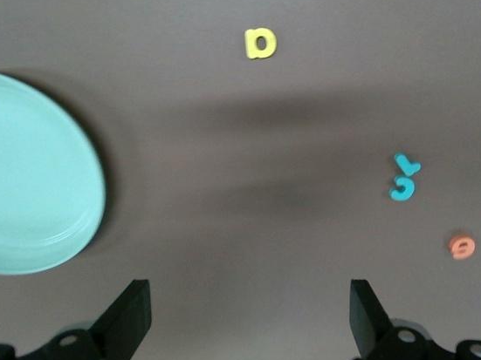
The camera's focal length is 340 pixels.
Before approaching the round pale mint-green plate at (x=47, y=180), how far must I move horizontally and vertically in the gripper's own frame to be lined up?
20.3 centimetres to the left / 2.8 centimetres up.
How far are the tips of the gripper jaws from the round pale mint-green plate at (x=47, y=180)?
25.8 centimetres.
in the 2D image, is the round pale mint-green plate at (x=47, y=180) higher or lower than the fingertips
Higher.
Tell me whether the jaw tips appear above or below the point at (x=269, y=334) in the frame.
Above.
